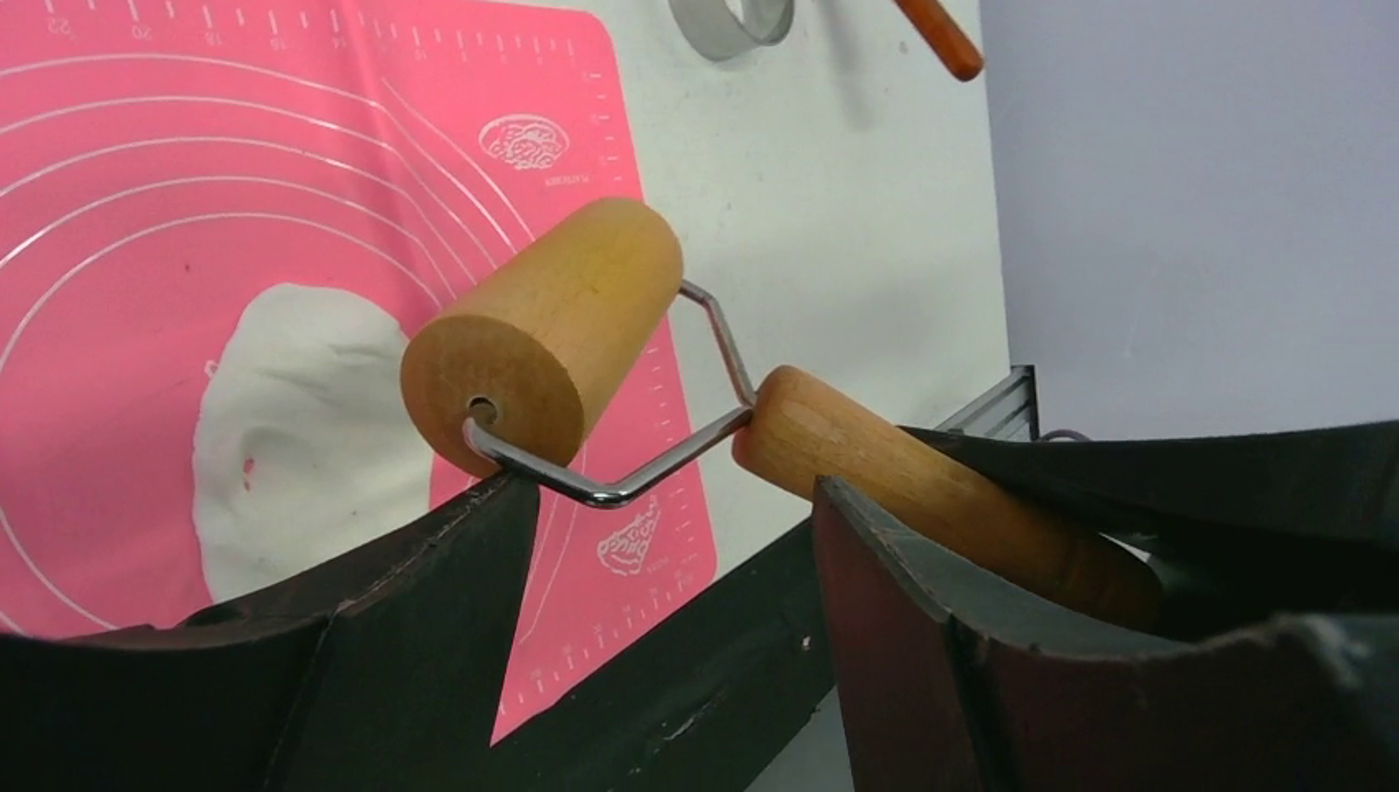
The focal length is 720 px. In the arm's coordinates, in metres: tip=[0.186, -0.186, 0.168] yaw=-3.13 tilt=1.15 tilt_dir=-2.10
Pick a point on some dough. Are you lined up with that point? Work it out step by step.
Dough: pixel (312, 457)
Going straight down, the gripper lands at: (346, 453)
Gap right in the image ≈ -0.011 m
Gap up in the image ≈ -0.001 m
Image right, in the arm's axes = (cos(yaw), sin(yaw)) = (cos(-3.13), sin(-3.13)) = (-1.000, -0.012)
Image up, in the arm's axes = (-sin(yaw), cos(yaw)) = (0.012, -1.000)
Move = gap right * image right + gap up * image up = -0.011 * (-1.000, -0.012) + (-0.001) * (0.012, -1.000) = (0.011, 0.001) m
Target = tip + move = (0.186, -0.186) + (0.011, 0.001) = (0.197, -0.185) m
Distance to move = sqrt(0.011^2 + 0.001^2) = 0.011 m
Lined up (within 0.02 m)? 0.011 < 0.02, so yes
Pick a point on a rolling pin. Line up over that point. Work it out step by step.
Rolling pin: pixel (522, 358)
Going straight down, the gripper lands at: (346, 453)
Gap right in the image ≈ -0.026 m (measured in the arm's xy plane; from this camera angle, the point appears right of the landing spot)
Gap up in the image ≈ 0.026 m
Image right, in the arm's axes = (cos(yaw), sin(yaw)) = (cos(-3.13), sin(-3.13)) = (-1.000, -0.012)
Image up, in the arm's axes = (-sin(yaw), cos(yaw)) = (0.012, -1.000)
Move = gap right * image right + gap up * image up = -0.026 * (-1.000, -0.012) + 0.026 * (0.012, -1.000) = (0.026, -0.026) m
Target = tip + move = (0.186, -0.186) + (0.026, -0.026) = (0.212, -0.212) m
Distance to move = sqrt(0.026^2 + (-0.026)^2) = 0.037 m
Lined up before the move (within 0.02 m)? 0.037 >= 0.02, so no
